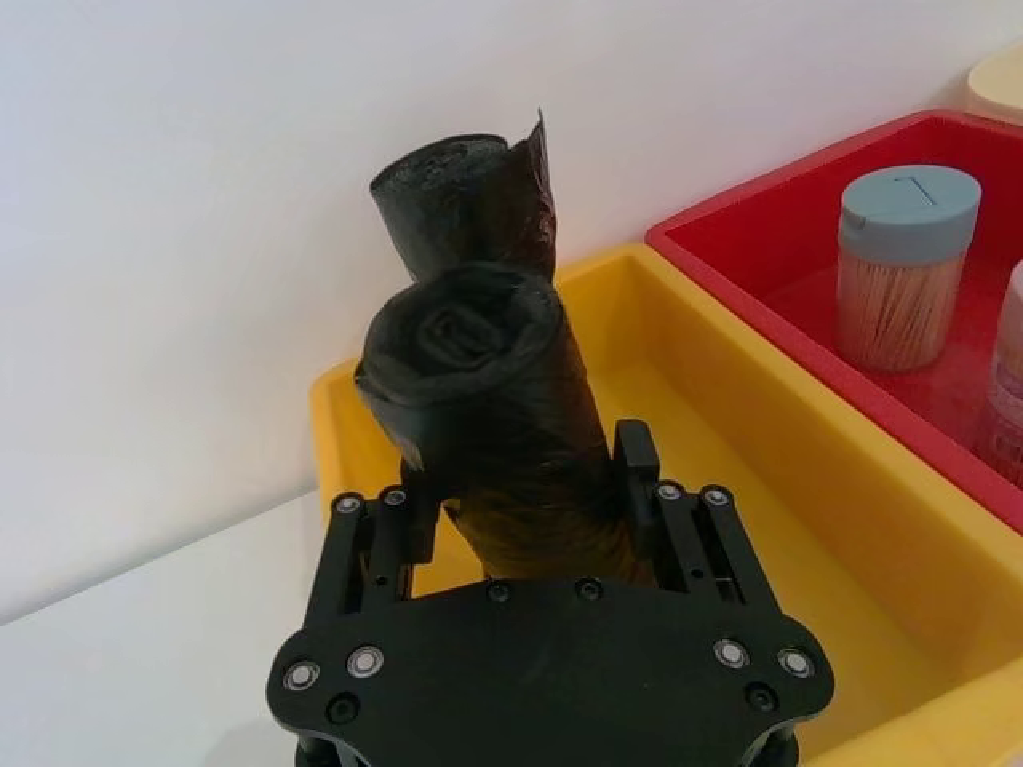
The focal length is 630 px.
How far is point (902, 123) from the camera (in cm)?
33.5
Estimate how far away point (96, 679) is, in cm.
30.3
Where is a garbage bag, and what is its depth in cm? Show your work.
Pixel: (467, 198)
Opposite edges: (384, 218), (552, 197)
Span in the image = √((552 − 384)² + (218 − 197)²) = 169 px
Real span ≈ 5.7 cm
Depth = focal length × real span / span in the image = 630 × 5.7 / 169 = 21.2 cm
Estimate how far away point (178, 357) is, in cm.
30.1
